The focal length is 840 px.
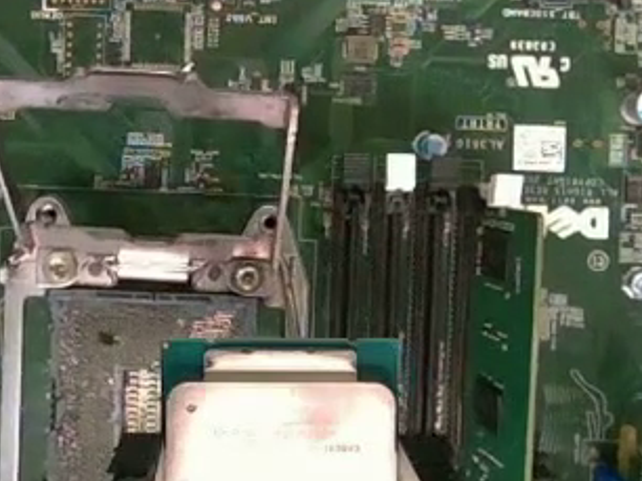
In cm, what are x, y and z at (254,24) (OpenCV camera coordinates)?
(-1.6, -5.4, 20.3)

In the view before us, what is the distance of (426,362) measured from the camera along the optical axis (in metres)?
0.212

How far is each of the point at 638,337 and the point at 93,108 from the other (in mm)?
147

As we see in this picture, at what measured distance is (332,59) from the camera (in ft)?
0.675

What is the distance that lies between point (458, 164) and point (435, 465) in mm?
74

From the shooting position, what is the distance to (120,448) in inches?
5.89

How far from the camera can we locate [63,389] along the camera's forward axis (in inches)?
8.11

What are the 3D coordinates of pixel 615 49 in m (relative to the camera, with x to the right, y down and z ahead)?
(0.073, -0.048, 0.211)

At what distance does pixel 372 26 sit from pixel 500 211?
55 millimetres

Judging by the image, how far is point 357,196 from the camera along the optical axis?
0.651 feet

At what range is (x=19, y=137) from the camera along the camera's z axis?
7.92 inches

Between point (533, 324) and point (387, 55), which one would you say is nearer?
point (533, 324)

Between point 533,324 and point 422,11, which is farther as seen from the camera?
point 422,11

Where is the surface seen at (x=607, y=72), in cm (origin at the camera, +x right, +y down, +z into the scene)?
(7.1, -4.2, 21.2)

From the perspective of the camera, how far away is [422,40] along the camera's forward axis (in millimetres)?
207

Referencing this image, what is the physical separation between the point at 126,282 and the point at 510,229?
3.60 inches

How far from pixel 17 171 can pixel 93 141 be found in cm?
2.0

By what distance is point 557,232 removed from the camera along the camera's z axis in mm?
215

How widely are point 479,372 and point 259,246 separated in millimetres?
60

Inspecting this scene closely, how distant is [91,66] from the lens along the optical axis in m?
0.201
